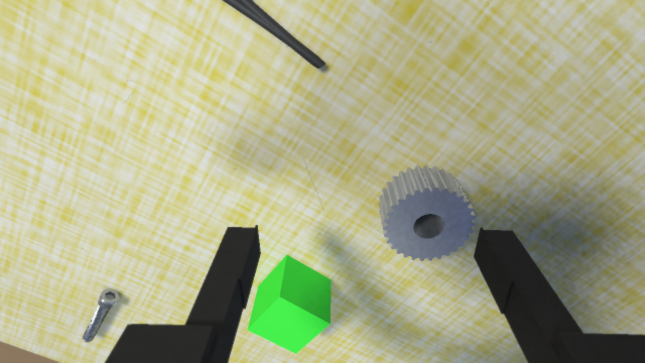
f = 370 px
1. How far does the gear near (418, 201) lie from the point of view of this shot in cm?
The gear near (418, 201) has a depth from the camera of 14.4 centimeters.
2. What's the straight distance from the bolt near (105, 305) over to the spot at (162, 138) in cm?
The bolt near (105, 305) and the spot at (162, 138) are 10.1 centimeters apart.
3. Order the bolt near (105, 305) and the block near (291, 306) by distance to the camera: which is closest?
Between the bolt near (105, 305) and the block near (291, 306), the one that comes first in depth is the block.
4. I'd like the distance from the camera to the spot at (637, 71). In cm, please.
The spot at (637, 71) sits 13.5 centimeters from the camera.
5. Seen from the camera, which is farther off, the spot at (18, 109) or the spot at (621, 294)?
Between the spot at (621, 294) and the spot at (18, 109), the one that lies farther from the camera is the spot at (621, 294).
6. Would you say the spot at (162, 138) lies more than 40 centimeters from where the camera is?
No.
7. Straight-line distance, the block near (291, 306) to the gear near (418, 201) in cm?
The Euclidean distance from the block near (291, 306) to the gear near (418, 201) measures 7.1 centimeters.
